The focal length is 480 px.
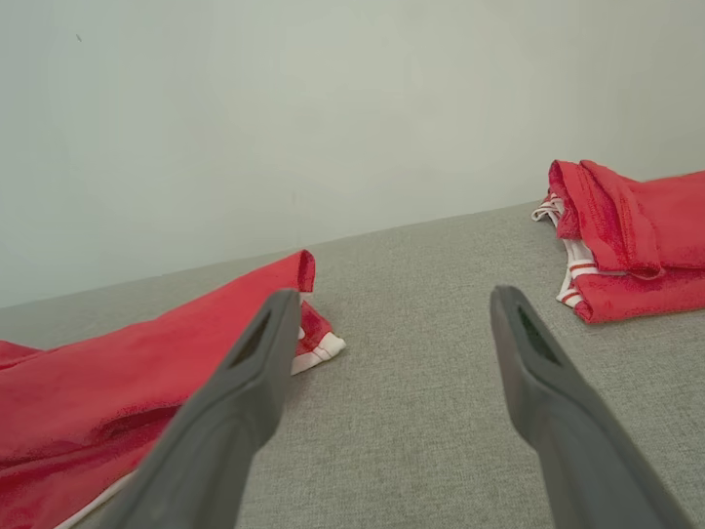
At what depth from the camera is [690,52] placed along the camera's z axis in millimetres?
525

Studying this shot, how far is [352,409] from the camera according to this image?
254 millimetres

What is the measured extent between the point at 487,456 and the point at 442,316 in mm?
111

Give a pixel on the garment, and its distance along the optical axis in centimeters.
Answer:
(31, 429), 25.0 centimeters

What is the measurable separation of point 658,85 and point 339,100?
0.391 meters

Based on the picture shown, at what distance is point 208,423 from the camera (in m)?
0.076

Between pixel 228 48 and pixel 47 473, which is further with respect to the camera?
pixel 228 48

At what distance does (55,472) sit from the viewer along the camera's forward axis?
0.251 metres

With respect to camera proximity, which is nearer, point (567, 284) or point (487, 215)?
point (567, 284)

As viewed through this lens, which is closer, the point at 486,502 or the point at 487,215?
the point at 486,502

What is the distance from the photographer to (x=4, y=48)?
0.617 m

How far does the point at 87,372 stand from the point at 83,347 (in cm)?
2.1

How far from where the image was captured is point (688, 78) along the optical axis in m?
0.538

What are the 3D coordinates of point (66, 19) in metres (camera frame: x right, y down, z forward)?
(-0.329, -0.283, 0.595)

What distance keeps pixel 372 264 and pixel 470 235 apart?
0.301 feet

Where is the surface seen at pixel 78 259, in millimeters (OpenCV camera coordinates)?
(-391, -7, 728)

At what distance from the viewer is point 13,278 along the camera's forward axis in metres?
0.752

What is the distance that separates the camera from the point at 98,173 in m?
0.670
